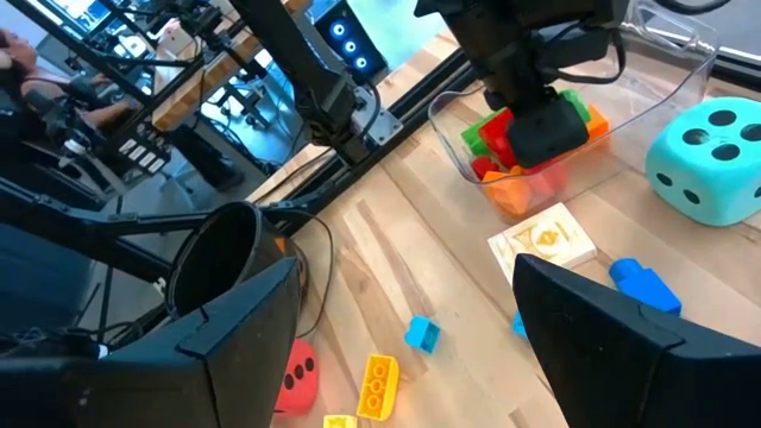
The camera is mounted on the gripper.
Operator question: how far should I jog the arm left/right and up/down to center on the yellow block at 382,370 in centimetres? Reply in plain English. -> For a straight-on approach to the yellow block at 382,370, shift the end effector 0.7 centimeters to the left and 26.4 centimeters down.
The light blue block at 704,155 is on the left or the right of the end effector? Reply in plain English. -> The light blue block at 704,155 is positioned to the gripper's right.
Under 18 centimeters from my fingertips to the green block at 477,144? True or false? -> False.
find the forward offset of the yellow block at 382,370 from the fingertips along the approach axis
Give it in centimetres. Reply in plain English. -> Along the tool axis, the yellow block at 382,370 sits beyond the tool tip by 24.7 centimeters.
Along the gripper's pointing direction, would the light blue block at 704,155 lie beyond a 30 centimeters advance? True or false? -> False.
